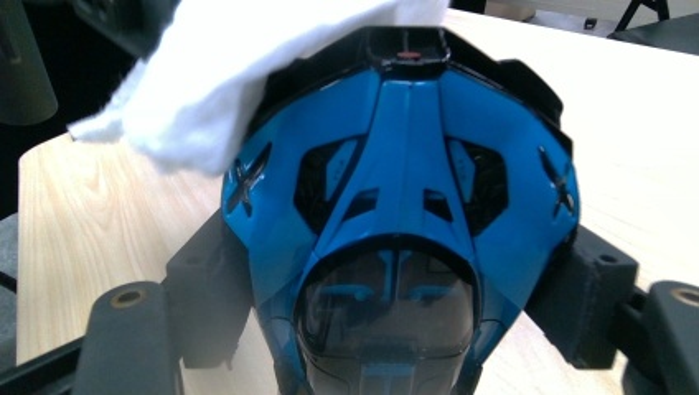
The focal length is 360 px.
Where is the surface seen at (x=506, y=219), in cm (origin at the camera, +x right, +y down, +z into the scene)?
(2.9, 0.4, 6.6)

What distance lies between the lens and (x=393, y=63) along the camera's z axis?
0.055 m

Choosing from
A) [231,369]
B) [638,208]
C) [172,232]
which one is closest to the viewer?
[231,369]

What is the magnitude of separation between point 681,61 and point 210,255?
45.8 cm

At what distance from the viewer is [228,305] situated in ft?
0.237

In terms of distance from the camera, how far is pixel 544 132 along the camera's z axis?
61mm

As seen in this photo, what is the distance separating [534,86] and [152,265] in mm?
286

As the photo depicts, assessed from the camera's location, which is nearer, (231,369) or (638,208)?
(231,369)

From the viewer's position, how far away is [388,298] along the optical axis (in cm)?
6.8

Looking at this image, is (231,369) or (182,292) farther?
(231,369)

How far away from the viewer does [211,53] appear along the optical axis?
0.071 meters

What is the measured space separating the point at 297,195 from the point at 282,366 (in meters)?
0.041

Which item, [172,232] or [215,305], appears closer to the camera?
[215,305]

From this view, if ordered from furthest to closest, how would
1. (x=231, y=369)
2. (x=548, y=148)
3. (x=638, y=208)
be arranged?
(x=638, y=208)
(x=231, y=369)
(x=548, y=148)

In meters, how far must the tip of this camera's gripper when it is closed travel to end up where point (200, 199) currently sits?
0.249

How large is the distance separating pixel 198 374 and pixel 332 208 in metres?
0.193

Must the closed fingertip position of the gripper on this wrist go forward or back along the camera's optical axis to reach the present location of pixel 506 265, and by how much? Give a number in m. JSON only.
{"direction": "back", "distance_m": 0.042}

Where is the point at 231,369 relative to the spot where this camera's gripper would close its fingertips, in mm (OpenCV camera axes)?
(-76, 92, 91)

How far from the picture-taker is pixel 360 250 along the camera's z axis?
65 mm

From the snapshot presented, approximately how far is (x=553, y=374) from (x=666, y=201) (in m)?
0.149

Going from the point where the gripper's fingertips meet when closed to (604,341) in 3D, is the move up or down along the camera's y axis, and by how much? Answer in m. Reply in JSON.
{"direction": "down", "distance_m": 0.022}

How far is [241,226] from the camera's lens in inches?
2.73

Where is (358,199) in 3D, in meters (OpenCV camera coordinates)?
(0.002, 0.001, 0.062)

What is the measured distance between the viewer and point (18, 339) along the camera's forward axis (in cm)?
24.4

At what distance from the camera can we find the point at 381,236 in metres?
0.063

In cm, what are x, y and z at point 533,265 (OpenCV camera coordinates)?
(3.7, 1.4, 7.1)

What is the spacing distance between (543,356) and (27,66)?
0.860 ft
